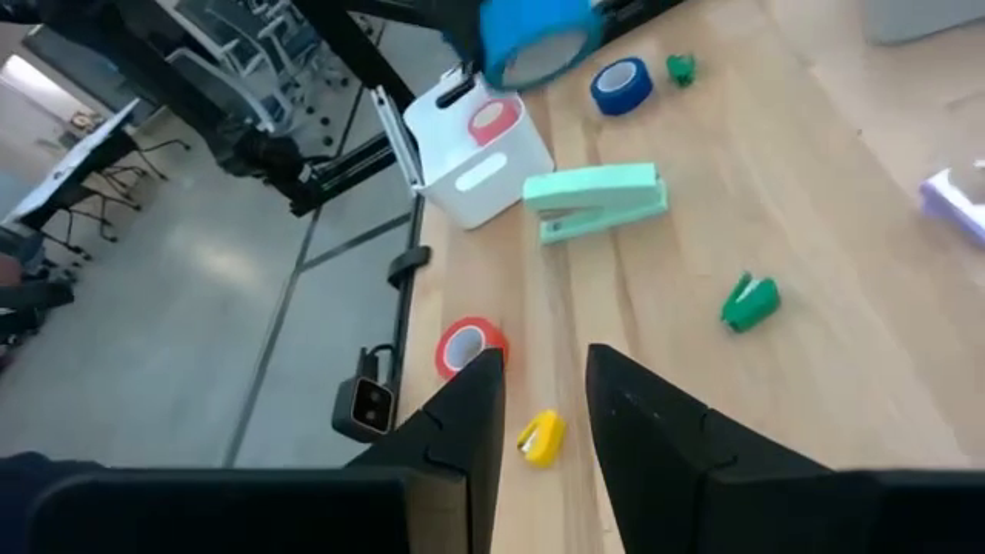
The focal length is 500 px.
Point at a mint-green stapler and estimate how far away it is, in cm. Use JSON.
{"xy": [599, 202], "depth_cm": 41.9}
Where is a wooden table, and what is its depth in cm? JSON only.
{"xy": [862, 262], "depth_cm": 30.8}
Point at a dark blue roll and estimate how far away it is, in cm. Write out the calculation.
Pixel: (624, 86)
Edge pixels: (594, 101), (649, 73)
Size in the image = sqrt((649 - 594)^2 + (101 - 73)^2) = 62 px
True size: about 6.0 cm
Distance from the camera = focal length * true size / size in the image = 500 * 6.0 / 62 = 48.4 cm
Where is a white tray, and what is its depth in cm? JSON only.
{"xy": [479, 173], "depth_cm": 49.5}
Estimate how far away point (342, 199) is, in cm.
293.8
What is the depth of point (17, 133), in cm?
464.6
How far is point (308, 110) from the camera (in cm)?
385.2
